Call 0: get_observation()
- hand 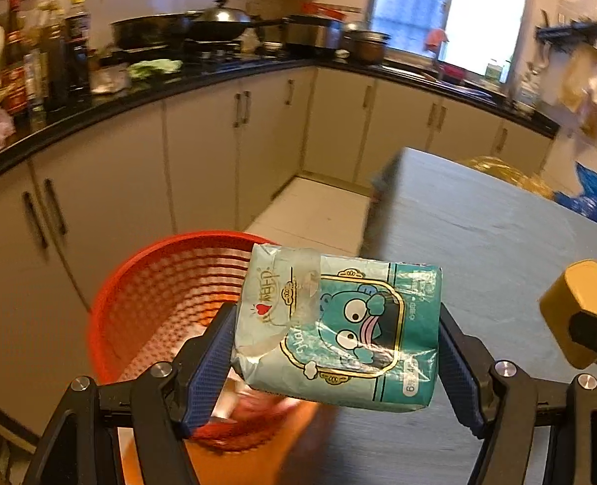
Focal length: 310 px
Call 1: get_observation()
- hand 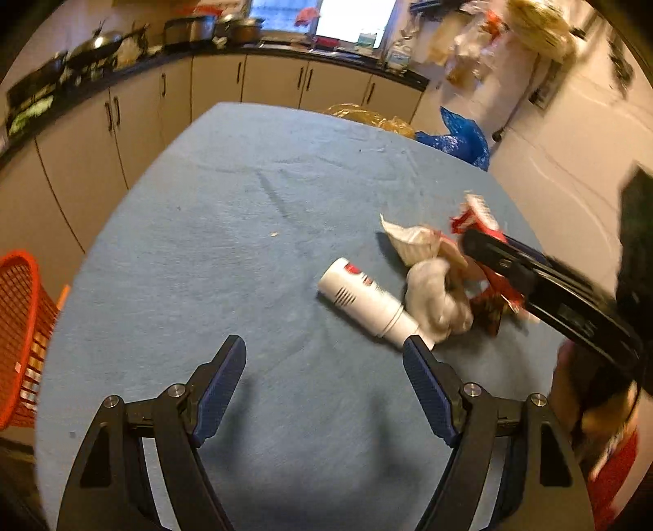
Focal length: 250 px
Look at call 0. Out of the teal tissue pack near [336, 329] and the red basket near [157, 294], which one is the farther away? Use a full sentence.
Of the teal tissue pack near [336, 329] and the red basket near [157, 294], the more distant from the viewpoint is the red basket.
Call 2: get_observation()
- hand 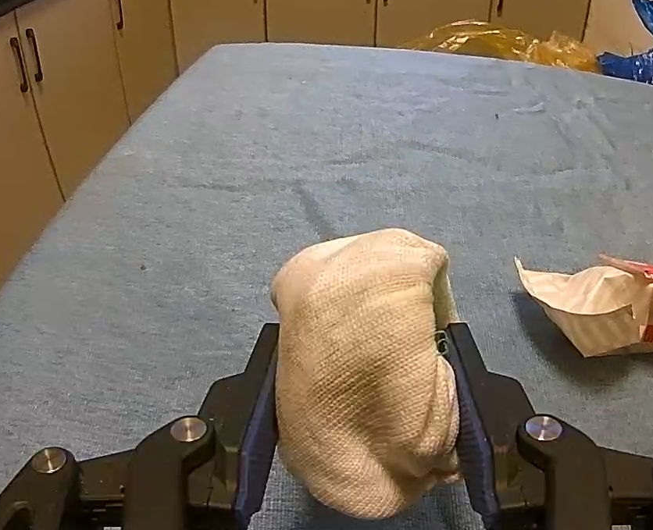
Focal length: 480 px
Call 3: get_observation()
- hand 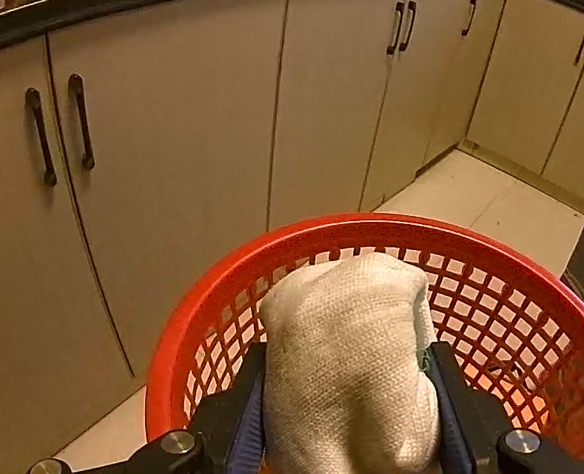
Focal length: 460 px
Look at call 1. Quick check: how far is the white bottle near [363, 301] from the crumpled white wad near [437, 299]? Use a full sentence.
The distance separating the white bottle near [363, 301] and the crumpled white wad near [437, 299] is roughly 2.1 inches.
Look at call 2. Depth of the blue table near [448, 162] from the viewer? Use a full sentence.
The distance between the camera and the blue table near [448, 162] comes out to 12.1 inches.
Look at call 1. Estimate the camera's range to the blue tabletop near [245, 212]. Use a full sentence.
The depth at the blue tabletop near [245, 212] is 8.9 inches.
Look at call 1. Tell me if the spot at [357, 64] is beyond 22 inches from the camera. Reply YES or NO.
YES
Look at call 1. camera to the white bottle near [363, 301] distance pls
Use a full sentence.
The z-distance from the camera to the white bottle near [363, 301] is 6.7 inches.
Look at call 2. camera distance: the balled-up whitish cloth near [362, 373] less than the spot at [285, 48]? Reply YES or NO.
YES
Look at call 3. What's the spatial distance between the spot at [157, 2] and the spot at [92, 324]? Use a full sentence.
Between the spot at [157, 2] and the spot at [92, 324], the distance is 19.4 inches.
